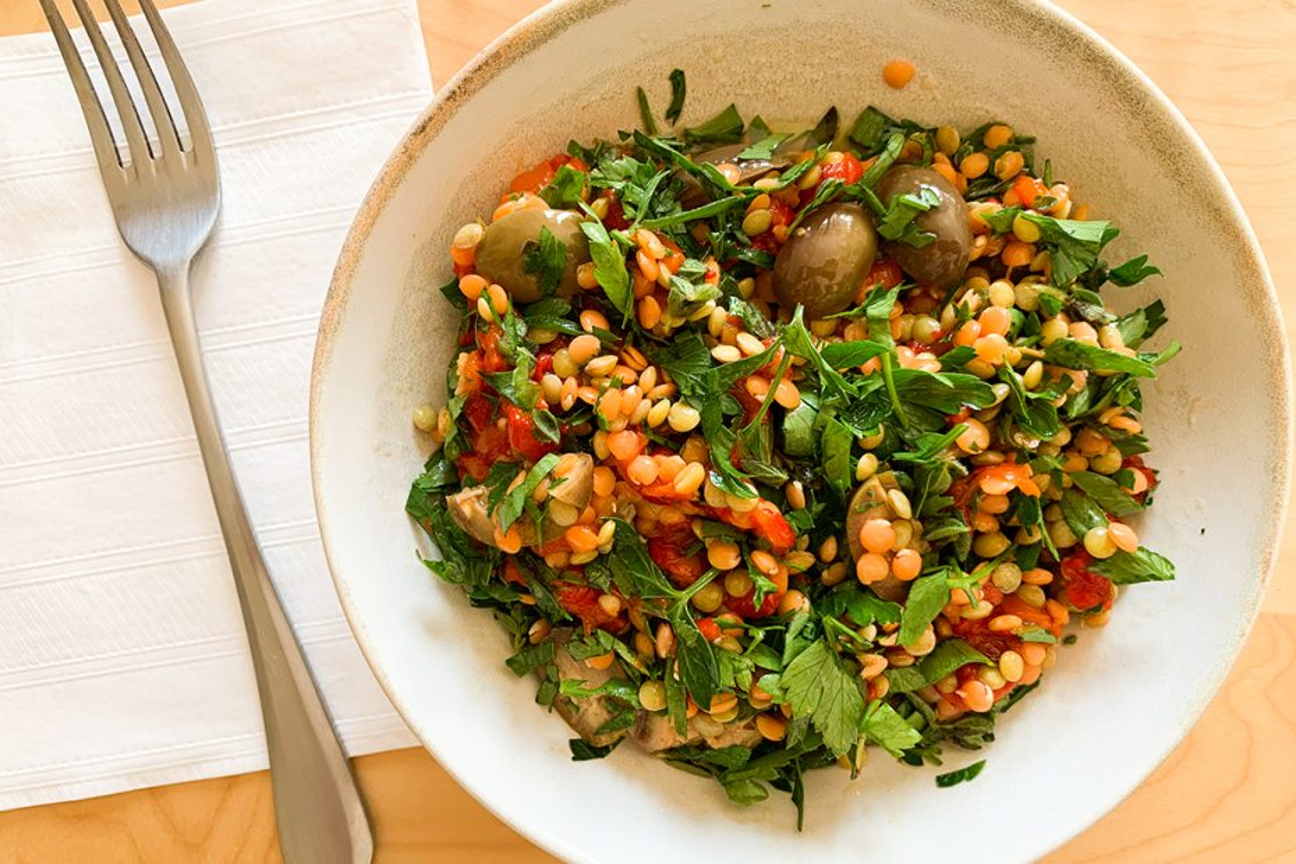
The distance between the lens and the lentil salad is 26 cm.
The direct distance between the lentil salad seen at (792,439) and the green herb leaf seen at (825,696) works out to 5 cm.
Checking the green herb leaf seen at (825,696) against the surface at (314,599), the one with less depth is the green herb leaf seen at (825,696).
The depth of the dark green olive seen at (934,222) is 26 cm.
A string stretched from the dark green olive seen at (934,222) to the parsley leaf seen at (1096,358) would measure 4 cm.
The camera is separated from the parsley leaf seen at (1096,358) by 26 cm.
